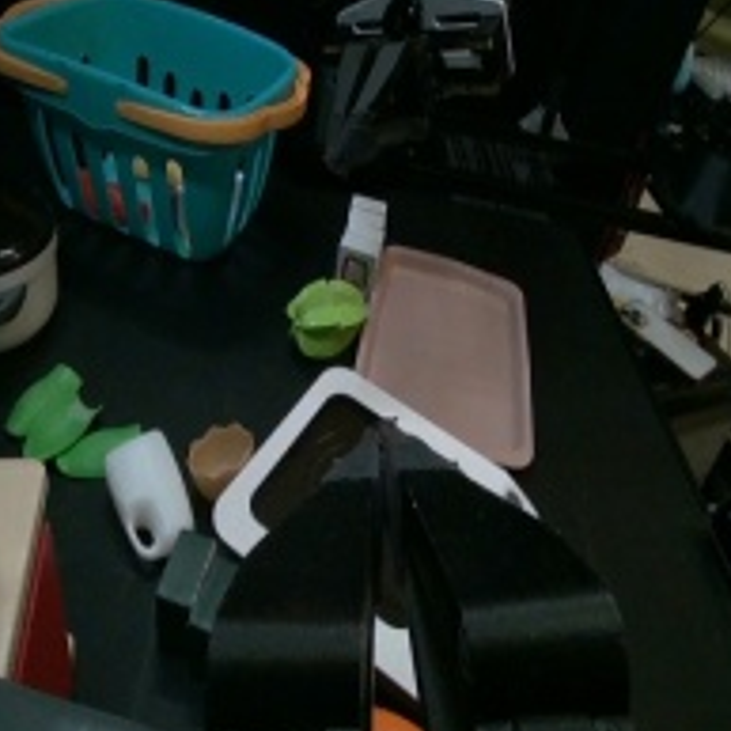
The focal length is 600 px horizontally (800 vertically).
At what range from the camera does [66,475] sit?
0.39m

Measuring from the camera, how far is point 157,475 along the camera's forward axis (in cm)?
36.0

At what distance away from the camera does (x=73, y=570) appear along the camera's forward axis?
345mm

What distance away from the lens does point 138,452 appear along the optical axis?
36.6 cm

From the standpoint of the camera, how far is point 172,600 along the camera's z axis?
0.30 metres

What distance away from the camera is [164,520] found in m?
0.35
